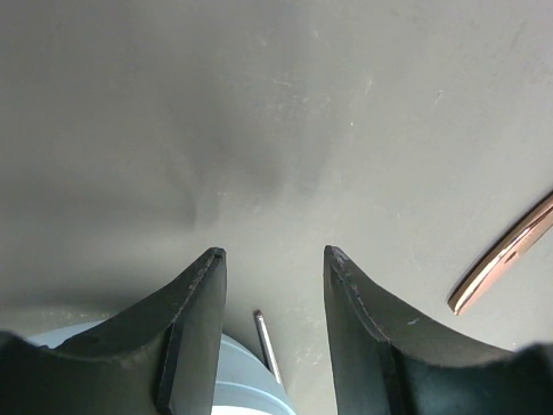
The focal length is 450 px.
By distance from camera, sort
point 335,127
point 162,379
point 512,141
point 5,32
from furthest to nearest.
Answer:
1. point 512,141
2. point 335,127
3. point 5,32
4. point 162,379

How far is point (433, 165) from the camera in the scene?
0.18 m

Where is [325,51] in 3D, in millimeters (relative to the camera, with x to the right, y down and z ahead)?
(15, -48, 138)

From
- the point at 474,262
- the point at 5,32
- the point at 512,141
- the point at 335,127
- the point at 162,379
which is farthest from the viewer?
the point at 474,262

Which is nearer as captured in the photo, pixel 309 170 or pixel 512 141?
pixel 309 170

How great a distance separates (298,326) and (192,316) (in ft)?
0.41

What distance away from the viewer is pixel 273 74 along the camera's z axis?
0.448 ft

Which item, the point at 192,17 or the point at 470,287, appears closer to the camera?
the point at 192,17

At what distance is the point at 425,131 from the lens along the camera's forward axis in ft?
0.56

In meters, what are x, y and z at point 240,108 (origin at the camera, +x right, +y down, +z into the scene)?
(-0.011, -0.031, 0.139)

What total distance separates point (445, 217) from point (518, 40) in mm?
78

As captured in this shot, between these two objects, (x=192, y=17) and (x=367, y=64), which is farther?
(x=367, y=64)

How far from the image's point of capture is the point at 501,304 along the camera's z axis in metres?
0.26

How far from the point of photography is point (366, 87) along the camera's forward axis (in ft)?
0.49

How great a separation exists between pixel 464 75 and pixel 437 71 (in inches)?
0.50

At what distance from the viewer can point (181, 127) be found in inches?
5.37

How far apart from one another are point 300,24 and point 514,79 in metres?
0.09

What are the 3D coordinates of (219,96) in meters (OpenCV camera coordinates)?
(-0.017, -0.034, 0.135)

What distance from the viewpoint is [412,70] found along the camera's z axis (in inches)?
5.99

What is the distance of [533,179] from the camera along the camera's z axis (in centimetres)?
20.7

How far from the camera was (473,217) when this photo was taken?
20.8cm

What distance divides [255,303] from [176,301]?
9.8 centimetres

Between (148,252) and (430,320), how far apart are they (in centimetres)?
10.4
